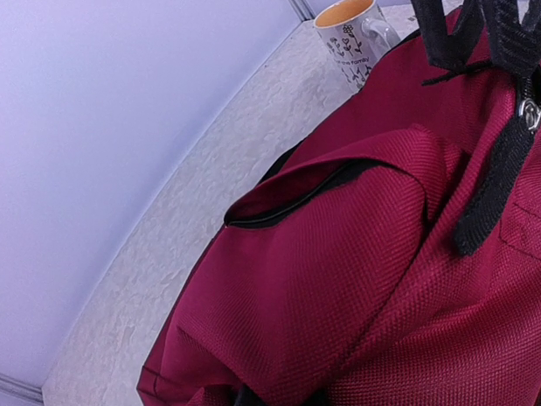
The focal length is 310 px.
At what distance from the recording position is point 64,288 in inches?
20.59

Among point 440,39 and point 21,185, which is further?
point 21,185

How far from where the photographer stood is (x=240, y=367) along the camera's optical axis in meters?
0.077

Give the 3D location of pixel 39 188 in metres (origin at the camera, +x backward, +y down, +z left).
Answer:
(-0.459, -0.027, 0.425)

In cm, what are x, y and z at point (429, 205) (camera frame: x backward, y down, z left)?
(-8.1, 0.1, -4.6)

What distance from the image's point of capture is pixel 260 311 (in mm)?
91

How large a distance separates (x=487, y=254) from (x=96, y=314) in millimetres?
598

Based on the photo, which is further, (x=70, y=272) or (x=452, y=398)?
(x=70, y=272)

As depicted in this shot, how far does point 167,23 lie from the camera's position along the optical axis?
1.760ft

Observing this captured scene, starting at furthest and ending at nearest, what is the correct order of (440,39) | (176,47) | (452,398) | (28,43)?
(176,47)
(28,43)
(440,39)
(452,398)

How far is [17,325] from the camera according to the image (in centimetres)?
45.8

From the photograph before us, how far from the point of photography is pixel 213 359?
3.64 inches

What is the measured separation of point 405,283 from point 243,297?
0.178 feet

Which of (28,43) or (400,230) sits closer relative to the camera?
(400,230)

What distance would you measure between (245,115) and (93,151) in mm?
299

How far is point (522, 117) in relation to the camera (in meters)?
0.069

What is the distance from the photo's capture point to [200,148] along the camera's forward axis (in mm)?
590

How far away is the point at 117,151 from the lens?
54.6cm

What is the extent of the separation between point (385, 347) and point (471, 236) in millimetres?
37

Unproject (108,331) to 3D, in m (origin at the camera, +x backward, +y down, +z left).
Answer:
(-0.438, 0.213, 0.271)

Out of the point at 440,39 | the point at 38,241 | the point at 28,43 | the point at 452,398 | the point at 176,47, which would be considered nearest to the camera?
the point at 452,398

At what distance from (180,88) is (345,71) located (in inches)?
14.49

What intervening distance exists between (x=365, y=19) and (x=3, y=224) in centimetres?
66.3
